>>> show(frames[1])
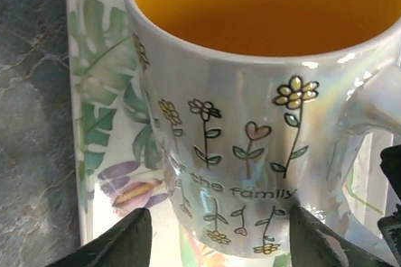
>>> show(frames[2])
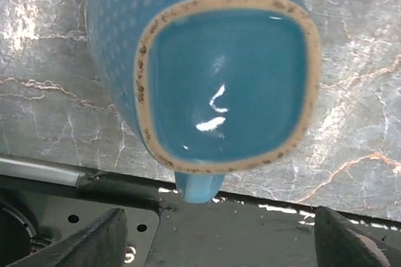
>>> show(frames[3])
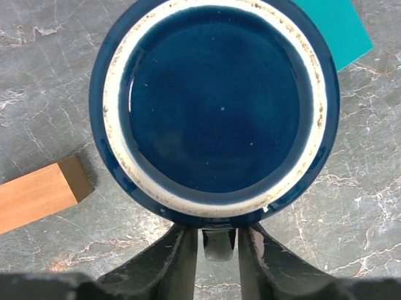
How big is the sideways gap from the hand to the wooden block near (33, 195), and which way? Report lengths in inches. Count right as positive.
-3.8

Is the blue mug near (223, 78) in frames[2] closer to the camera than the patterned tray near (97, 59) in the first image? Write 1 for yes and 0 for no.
1

